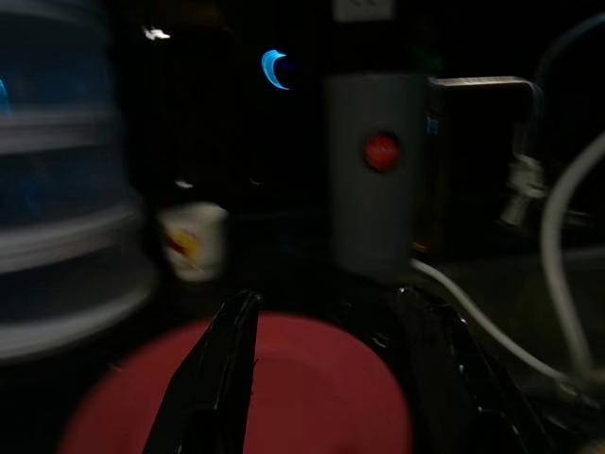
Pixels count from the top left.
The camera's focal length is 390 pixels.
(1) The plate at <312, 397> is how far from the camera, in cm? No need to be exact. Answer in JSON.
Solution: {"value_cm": 29}
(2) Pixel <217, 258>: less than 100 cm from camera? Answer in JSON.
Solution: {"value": true}
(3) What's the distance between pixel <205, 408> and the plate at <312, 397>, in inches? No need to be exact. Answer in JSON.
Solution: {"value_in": 10}
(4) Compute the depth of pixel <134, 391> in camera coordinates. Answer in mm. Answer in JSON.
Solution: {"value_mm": 281}
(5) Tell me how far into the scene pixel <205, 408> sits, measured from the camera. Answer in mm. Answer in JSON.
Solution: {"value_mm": 65}
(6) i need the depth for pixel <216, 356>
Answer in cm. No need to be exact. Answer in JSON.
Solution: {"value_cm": 8}
